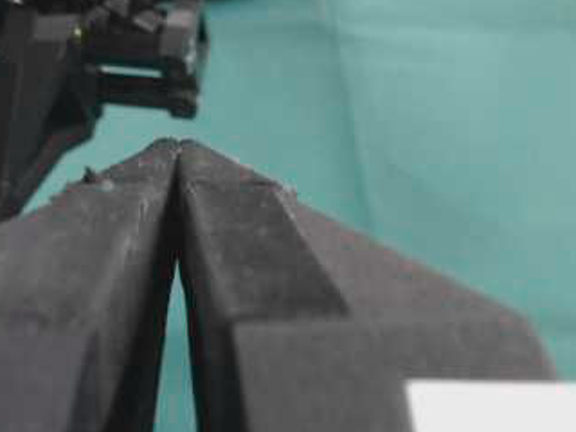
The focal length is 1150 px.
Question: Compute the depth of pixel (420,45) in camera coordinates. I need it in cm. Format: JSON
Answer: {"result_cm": 63.0}

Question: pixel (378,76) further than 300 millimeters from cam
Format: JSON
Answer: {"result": true}

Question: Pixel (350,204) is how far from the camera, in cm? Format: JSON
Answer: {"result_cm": 52.9}

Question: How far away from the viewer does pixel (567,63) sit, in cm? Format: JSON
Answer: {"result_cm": 62.8}

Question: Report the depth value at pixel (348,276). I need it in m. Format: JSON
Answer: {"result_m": 0.074}

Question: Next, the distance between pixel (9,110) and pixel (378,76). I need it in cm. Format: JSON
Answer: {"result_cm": 32.0}

